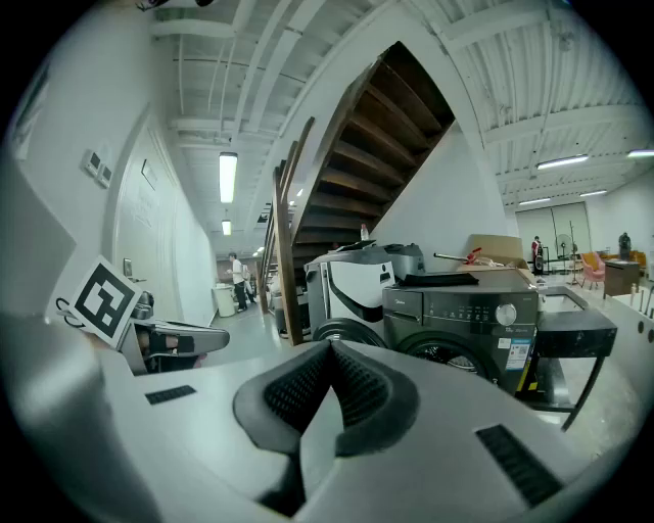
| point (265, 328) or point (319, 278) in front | Point (319, 278). |
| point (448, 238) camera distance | 1.63 metres. |
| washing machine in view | Yep. |
